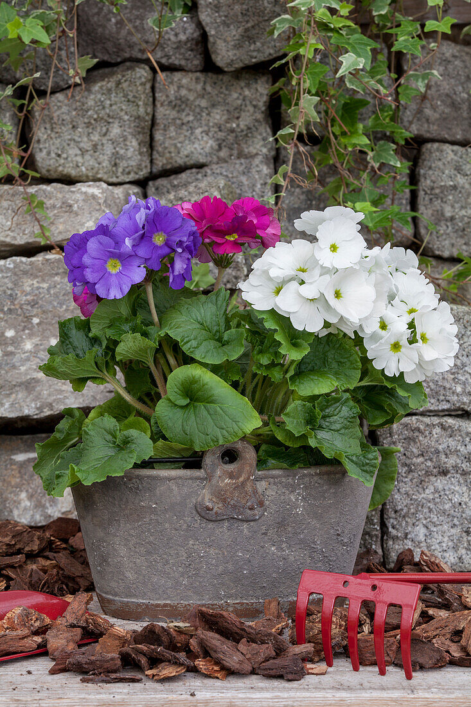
greater longest dimension the flower cluster near [356, 294] vs the pot handle lug near [231, 483] - The flower cluster
the red rake head near [355, 599] - width - 0.097 m
physical length of the pink primula flower near [231, 225] - 0.099 m
the green primula leaf near [204, 410] - width - 0.088 m
point-to-point distance the pot handle lug near [231, 483]–the red rake head near [355, 599] - 0.148 m
